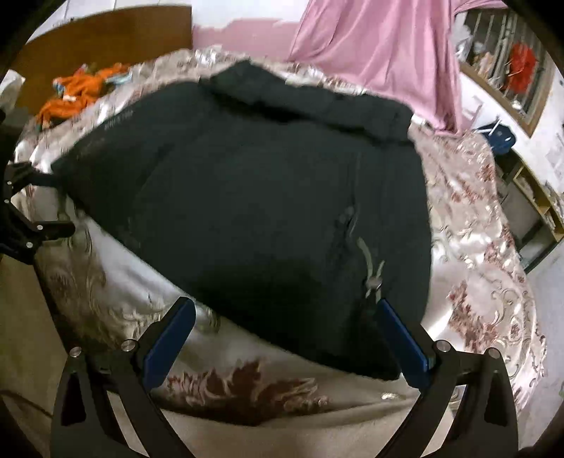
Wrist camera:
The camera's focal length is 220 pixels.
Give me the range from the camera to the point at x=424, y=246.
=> 19.1 centimeters
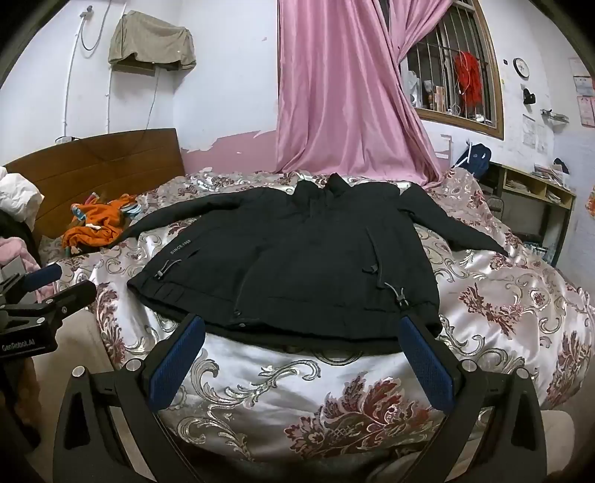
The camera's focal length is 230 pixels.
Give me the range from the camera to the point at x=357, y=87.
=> 113.0 centimeters
